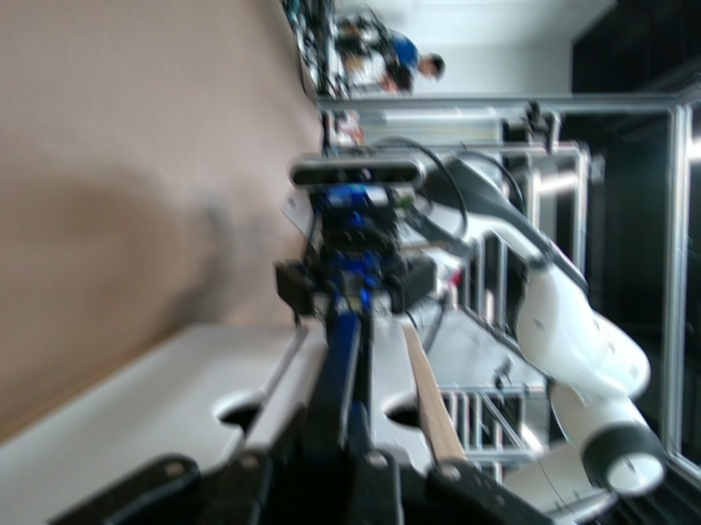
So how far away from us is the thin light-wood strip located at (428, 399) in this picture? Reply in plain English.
From the look of it, the thin light-wood strip located at (428, 399) is 217 millimetres from the camera.
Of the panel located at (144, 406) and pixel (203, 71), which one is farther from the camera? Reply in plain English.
Of the two, pixel (203, 71) and the panel located at (144, 406), the farther is pixel (203, 71).
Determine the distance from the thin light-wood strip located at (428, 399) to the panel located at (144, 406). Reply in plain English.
As the crow flies, the thin light-wood strip located at (428, 399) to the panel located at (144, 406) is 150 millimetres.
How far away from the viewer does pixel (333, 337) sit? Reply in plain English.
Relative to the camera, pixel (333, 337) sits at a depth of 204 millimetres.
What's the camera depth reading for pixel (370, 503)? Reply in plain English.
The depth at pixel (370, 503) is 91 millimetres.
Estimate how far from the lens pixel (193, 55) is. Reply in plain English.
Pixel (193, 55) has a depth from the camera of 416 millimetres.
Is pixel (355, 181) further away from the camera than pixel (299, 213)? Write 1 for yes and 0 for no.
0
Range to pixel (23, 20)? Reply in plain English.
The range from the camera to pixel (23, 20) is 214 millimetres.
